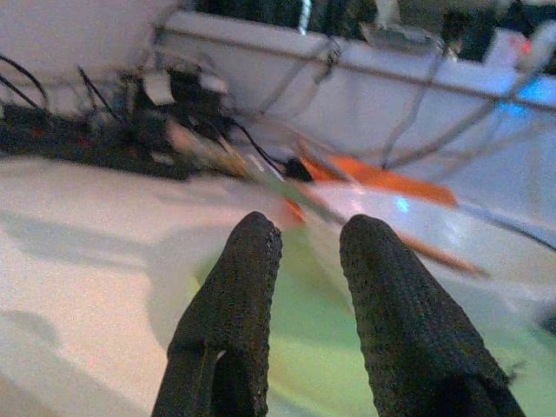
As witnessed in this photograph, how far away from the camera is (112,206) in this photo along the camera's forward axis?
321mm

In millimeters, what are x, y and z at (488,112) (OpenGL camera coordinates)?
(309, 138, -510)

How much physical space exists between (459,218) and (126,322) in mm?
243

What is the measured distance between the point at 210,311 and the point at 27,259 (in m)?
0.212

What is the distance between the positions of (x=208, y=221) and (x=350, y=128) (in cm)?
36.1

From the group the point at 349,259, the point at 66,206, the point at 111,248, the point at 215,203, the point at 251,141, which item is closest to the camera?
the point at 349,259

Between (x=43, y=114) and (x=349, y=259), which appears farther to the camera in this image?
(x=43, y=114)

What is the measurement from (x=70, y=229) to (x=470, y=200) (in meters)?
0.549

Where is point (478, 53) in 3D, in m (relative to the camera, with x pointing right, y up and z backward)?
(0.321, 0.245, -0.558)

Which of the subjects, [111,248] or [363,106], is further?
[363,106]

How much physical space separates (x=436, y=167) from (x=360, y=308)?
542 mm

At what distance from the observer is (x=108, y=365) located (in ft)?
0.516

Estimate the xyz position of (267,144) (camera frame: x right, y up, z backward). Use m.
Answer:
(-0.021, 0.117, -0.666)

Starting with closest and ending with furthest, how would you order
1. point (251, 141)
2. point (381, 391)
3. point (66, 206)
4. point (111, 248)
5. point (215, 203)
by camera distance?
point (381, 391) < point (111, 248) < point (66, 206) < point (215, 203) < point (251, 141)

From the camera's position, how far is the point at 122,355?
162 millimetres

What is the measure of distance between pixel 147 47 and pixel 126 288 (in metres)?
0.632

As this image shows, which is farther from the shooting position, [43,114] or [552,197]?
[552,197]

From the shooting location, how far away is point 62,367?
15.8cm

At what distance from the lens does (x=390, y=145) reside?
57.8 centimetres

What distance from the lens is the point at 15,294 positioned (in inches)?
7.43

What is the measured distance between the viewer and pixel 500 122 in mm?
507

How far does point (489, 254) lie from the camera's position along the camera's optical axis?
239 mm

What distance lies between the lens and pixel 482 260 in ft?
0.785
